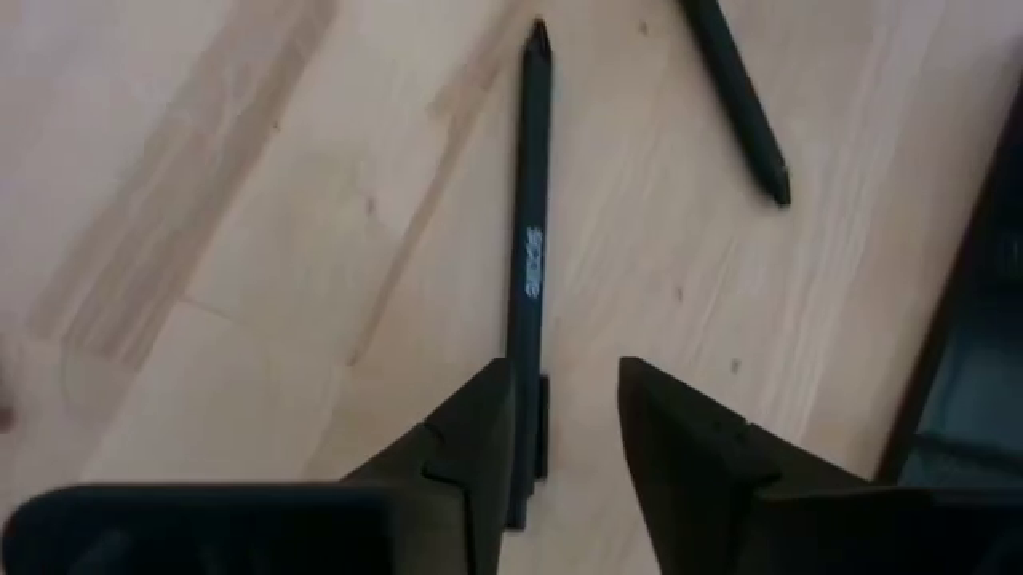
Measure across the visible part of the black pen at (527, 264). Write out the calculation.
Physical size ~ 14.3 cm
Opposite edges: (524, 524), (531, 32)
Apparent size = sqrt((531 - 524)**2 + (524 - 32)**2) = 492 px
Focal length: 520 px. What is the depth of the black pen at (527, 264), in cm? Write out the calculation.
Distance = focal length * physical size / apparent size = 520 * 14.3 / 492 = 15.1 cm
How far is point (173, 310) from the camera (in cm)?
13.0
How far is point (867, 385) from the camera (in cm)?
17.6
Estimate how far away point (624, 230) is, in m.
0.16
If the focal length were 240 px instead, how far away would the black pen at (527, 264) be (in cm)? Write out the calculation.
Distance = focal length * physical size / apparent size = 240 * 14.3 / 492 = 7.0 cm
